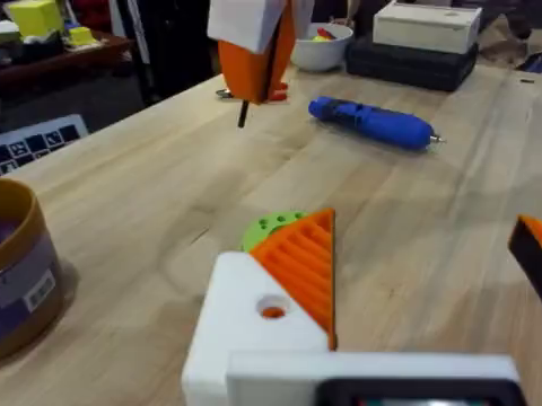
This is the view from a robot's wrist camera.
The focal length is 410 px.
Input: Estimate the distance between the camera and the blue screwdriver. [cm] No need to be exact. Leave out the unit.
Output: 60
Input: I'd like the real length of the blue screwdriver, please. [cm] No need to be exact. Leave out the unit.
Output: 22
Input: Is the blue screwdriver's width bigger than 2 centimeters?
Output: Yes
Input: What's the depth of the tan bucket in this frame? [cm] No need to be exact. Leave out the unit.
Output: 30
